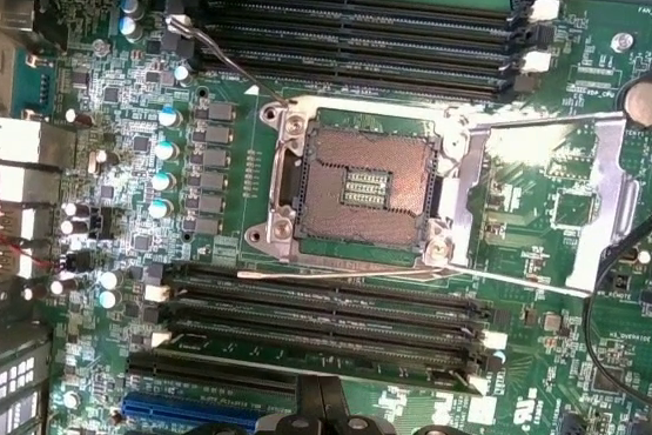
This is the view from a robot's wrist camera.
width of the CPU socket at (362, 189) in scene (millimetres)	58
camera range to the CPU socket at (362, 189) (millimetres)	209
